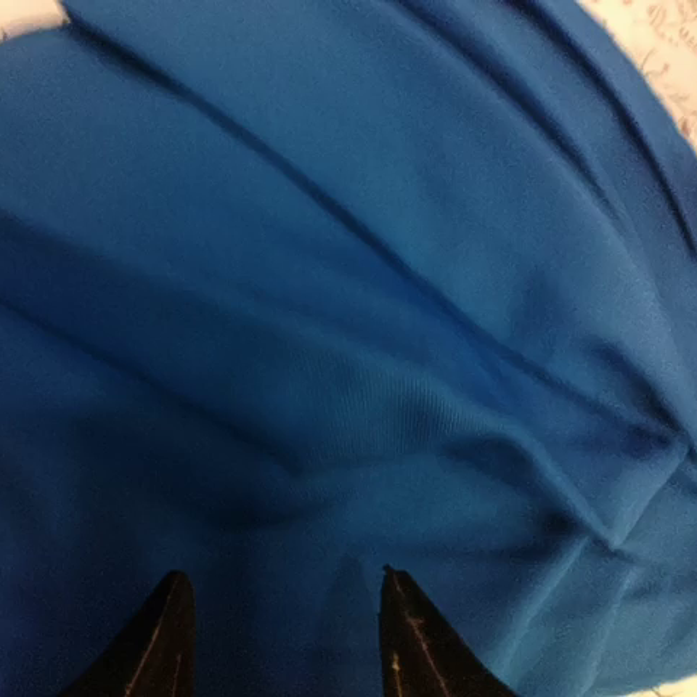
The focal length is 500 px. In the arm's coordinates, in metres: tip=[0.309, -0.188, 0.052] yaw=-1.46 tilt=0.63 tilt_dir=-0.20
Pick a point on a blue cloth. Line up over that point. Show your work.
Blue cloth: at (270, 298)
Where the gripper would land: (267, 563)
Offset right in the image ≈ 0.000 m
Offset up in the image ≈ 0.066 m
Image right, in the arm's axes = (cos(yaw), sin(yaw)) = (cos(-1.46), sin(-1.46)) = (0.111, -0.994)
Image up, in the arm's axes = (-sin(yaw), cos(yaw)) = (0.994, 0.111)
Move = offset right * image right + offset up * image up = 0.000 * (0.111, -0.994) + 0.066 * (0.994, 0.111) = (0.066, 0.007) m
Goal = tip + move = (0.309, -0.188) + (0.066, 0.007) = (0.375, -0.181) m
Length of the move = sqrt(0.066^2 + 0.007^2) = 0.066 m
Lined up before moving (within 0.02 m)? 0.066 >= 0.02, so no
